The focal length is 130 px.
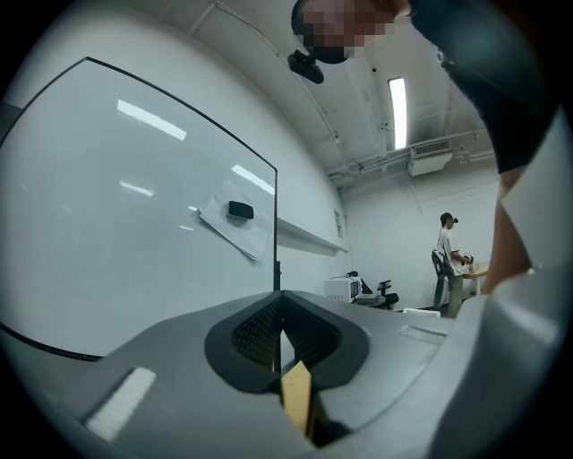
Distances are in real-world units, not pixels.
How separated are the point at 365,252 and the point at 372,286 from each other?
0.821 meters

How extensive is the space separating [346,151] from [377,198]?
1491 mm

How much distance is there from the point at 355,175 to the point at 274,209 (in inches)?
136.60

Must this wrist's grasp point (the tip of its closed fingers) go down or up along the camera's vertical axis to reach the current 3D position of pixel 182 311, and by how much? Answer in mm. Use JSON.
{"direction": "down", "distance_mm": 174}

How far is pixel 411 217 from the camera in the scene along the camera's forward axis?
101.85 inches

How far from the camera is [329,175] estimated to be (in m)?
3.197

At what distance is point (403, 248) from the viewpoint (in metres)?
2.527

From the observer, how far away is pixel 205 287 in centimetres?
35.8

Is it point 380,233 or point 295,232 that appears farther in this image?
point 380,233

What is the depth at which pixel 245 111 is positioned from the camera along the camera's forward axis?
3.446 feet

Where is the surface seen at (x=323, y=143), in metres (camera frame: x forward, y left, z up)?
(2.403, -0.746, 1.720)

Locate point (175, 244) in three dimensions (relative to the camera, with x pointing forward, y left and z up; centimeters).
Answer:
(31.4, 31.4, -4.3)

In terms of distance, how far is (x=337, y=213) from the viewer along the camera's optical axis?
2.952m

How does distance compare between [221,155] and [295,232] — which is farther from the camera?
[295,232]

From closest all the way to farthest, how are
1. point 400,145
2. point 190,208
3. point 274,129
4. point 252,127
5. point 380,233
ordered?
point 190,208 → point 252,127 → point 274,129 → point 400,145 → point 380,233

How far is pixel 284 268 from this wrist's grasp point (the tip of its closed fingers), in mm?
1092

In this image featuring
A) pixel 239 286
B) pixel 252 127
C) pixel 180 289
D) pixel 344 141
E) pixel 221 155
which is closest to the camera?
pixel 180 289

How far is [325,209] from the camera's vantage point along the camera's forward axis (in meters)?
2.211

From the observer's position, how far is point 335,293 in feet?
4.297

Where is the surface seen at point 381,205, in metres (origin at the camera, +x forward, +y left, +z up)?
(3.046, -2.467, 0.607)

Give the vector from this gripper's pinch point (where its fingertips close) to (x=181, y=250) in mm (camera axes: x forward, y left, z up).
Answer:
(216, 309, -8)

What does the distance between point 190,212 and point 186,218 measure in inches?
0.86

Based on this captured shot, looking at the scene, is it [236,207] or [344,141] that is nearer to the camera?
[236,207]

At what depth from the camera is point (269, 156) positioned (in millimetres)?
1198

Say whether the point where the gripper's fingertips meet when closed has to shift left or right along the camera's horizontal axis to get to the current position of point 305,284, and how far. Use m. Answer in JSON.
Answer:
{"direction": "right", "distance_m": 0.199}

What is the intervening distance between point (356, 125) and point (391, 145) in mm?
1115

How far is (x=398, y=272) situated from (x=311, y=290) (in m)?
2.472
